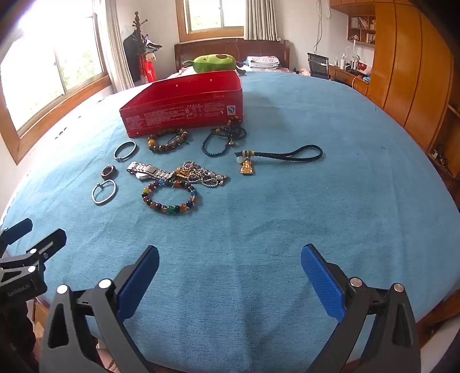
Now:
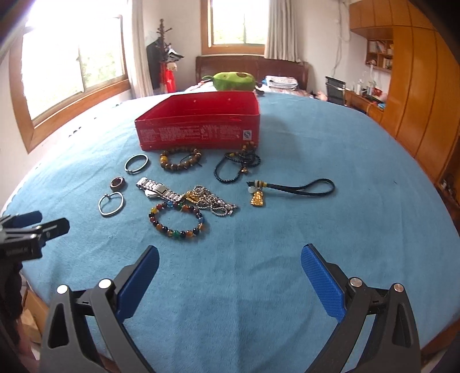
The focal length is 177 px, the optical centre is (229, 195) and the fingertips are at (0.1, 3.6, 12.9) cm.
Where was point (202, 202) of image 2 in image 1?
[193, 176]
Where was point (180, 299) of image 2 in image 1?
[180, 273]
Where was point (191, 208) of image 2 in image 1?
[182, 183]
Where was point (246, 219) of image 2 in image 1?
[237, 187]
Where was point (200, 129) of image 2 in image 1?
[184, 109]
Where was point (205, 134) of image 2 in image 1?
[190, 114]
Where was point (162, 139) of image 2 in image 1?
[148, 124]
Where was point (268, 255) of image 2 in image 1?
[262, 219]
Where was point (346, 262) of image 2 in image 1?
[340, 222]
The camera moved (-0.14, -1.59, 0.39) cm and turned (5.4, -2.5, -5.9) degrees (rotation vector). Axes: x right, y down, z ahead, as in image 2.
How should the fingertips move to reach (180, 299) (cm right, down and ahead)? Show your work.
Same point in image 1: (180, 273)
Lens distortion: too large to triangulate
Estimated depth ≈ 13.9 cm
Right of the camera ≈ -4.5 cm
Down from the camera ≈ 9.7 cm
Offset = (right, down, depth) − fingertips = (-4.5, 9.7, 13.9) − (0.1, 3.6, 12.9) = (-4.6, 6.1, 1.0) cm
Is that point where the fingertips would close? no
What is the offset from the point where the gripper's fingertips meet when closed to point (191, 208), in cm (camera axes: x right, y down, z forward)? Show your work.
Same point in image 1: (182, 183)
Lens distortion: small
Without the rotation = (182, 183) rotated by (-5.4, 2.5, 5.9) degrees = (191, 195)
Shift in y = 195 − 208 = -13 px
Pixels from centre = 195 − 195 = 0 px
Depth = (focal length × move down − pixels from centre × move ahead) / shift = (177 × (-1.59) − 0 × 0.39) / (-13) = (-281.43 − 0) / (-13) = -281.43 / (-13) = 21.6 cm
Right of the camera ≈ -4.8 cm
Down from the camera ≈ 1.5 cm
Offset = (right, down, depth) − fingertips = (-4.8, 1.5, 21.6) − (0.1, 3.6, 12.9) = (-4.9, -2.1, 8.7) cm
Is that point where the fingertips would close? no
